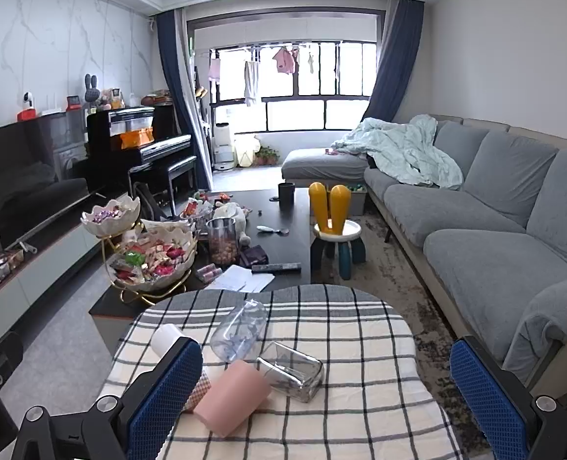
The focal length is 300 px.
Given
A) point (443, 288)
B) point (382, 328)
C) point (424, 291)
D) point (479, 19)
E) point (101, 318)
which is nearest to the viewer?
point (382, 328)

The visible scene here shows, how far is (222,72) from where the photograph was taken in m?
4.09

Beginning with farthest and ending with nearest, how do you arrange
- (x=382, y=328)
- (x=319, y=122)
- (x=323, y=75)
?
(x=319, y=122)
(x=323, y=75)
(x=382, y=328)

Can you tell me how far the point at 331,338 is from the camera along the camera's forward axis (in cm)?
52.8

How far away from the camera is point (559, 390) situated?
1.469ft

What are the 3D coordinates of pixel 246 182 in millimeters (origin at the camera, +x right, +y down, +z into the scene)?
(-478, -599, 3790)

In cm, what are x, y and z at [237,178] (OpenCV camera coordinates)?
(-62.6, -68.8, 400.1)

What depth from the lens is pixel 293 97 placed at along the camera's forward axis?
447.5 cm

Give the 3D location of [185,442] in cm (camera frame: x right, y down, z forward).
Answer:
(-15.3, 29.8, 34.0)

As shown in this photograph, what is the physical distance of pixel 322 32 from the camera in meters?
3.61

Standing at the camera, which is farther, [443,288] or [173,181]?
[173,181]

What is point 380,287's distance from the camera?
4.868 feet

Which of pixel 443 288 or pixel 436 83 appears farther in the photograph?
pixel 436 83

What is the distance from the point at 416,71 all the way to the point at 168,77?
2.87 meters

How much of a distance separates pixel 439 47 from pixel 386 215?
224.6cm

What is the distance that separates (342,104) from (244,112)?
1.59m

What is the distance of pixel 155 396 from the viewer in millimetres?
75

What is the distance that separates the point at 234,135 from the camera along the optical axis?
15.761 feet

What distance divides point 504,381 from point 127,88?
355.0 cm

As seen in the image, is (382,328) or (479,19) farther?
(479,19)

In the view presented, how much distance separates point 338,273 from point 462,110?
6.644ft

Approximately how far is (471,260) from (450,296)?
0.17 meters

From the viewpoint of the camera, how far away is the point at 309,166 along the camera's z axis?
2.60m
